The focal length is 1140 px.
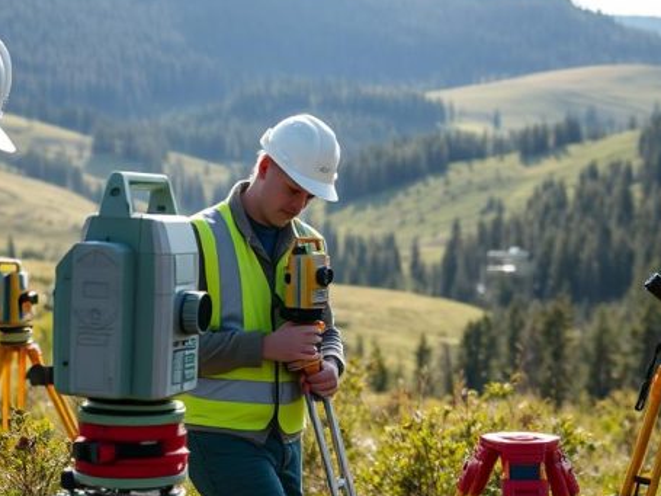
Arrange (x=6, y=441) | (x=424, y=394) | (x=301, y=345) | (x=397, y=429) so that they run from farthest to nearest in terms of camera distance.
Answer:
1. (x=424, y=394)
2. (x=397, y=429)
3. (x=6, y=441)
4. (x=301, y=345)

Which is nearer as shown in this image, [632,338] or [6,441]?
[6,441]

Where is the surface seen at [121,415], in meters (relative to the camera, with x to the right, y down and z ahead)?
(-0.55, 0.44, 3.05)

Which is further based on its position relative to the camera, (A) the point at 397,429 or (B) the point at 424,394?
(B) the point at 424,394

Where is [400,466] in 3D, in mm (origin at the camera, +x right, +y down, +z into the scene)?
(437, 1356, 7179)

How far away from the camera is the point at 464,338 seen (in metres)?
80.3

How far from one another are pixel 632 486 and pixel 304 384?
175cm

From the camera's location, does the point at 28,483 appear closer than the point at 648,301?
Yes

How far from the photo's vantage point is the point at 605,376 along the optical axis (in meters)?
67.5

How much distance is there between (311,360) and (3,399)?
141 inches

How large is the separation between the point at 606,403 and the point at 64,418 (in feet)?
23.4

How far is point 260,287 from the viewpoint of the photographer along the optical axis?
4.80 m

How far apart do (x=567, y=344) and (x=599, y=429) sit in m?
55.3

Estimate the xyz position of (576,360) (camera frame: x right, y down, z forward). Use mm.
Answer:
(15571, 7066, 72335)

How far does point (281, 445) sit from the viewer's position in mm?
4820

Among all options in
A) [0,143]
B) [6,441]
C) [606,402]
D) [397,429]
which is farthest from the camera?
[606,402]

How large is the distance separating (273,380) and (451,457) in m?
2.77

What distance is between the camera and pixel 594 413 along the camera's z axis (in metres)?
13.0

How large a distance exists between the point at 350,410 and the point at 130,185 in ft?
20.5

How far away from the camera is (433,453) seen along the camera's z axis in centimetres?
718

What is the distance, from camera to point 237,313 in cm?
470

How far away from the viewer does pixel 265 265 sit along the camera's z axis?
192 inches

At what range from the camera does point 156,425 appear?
10.0 ft
